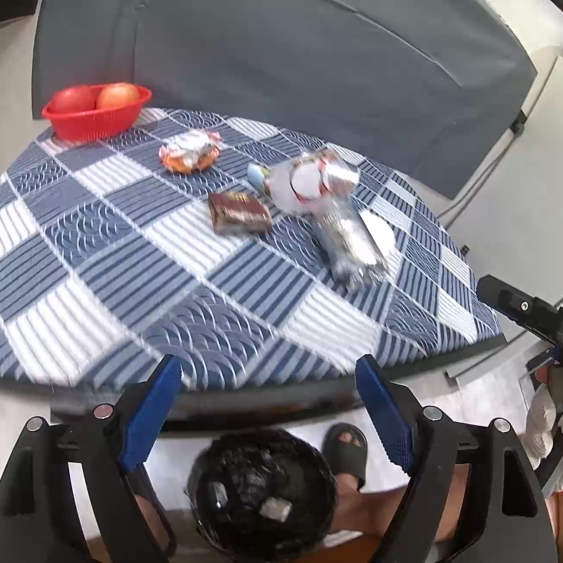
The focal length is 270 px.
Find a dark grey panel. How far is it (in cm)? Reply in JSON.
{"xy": [269, 65], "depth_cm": 35.8}
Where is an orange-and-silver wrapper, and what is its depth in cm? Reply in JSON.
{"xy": [189, 152], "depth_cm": 26.2}
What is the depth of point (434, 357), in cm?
24.1
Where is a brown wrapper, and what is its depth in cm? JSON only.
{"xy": [239, 212], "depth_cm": 22.9}
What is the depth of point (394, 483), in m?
0.518
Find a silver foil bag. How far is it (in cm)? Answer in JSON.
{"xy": [349, 245], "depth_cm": 23.0}
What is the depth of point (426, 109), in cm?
44.1
